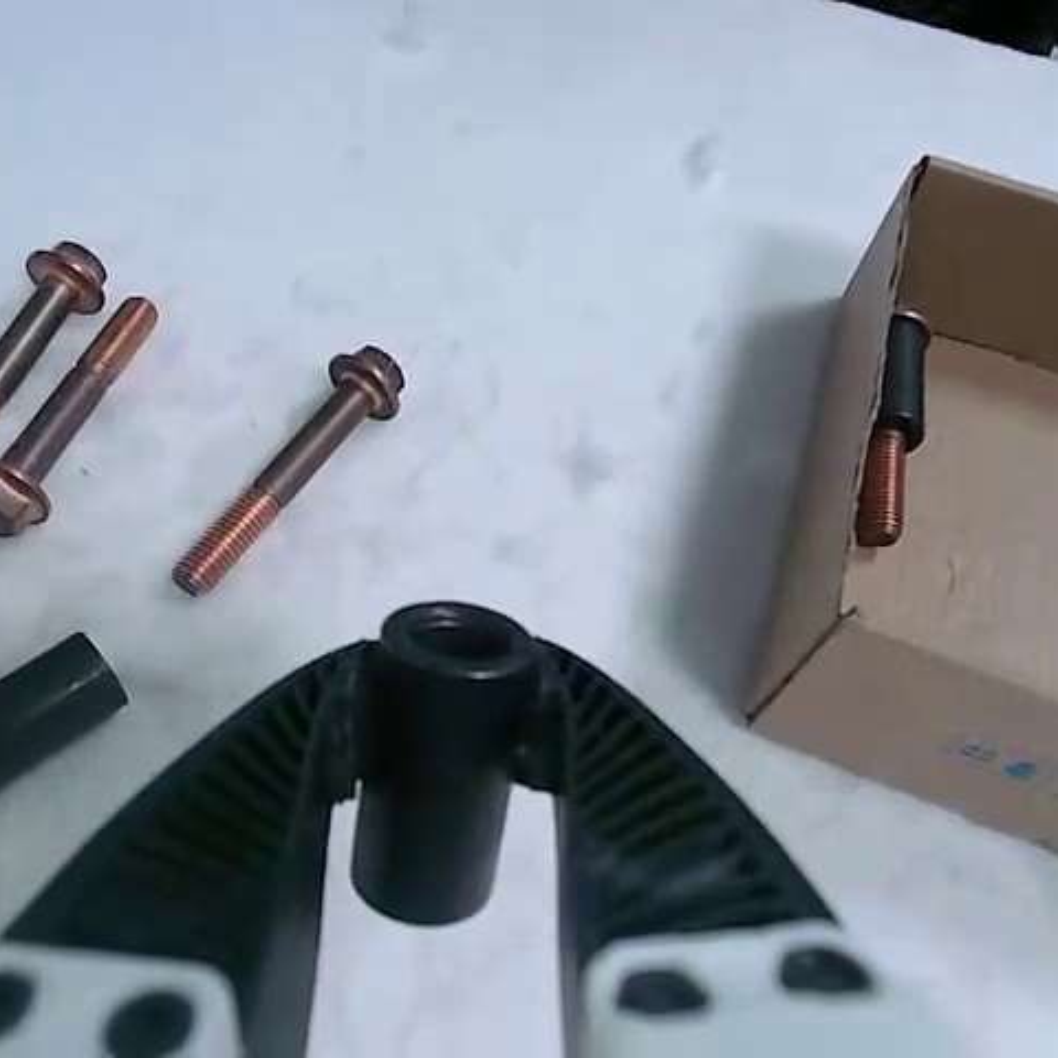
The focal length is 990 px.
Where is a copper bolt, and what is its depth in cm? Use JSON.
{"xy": [366, 375], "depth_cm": 24.3}
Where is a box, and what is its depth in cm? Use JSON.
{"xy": [984, 666], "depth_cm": 17.8}
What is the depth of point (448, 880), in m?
0.127
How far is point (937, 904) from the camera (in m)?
0.206
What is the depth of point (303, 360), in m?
0.266
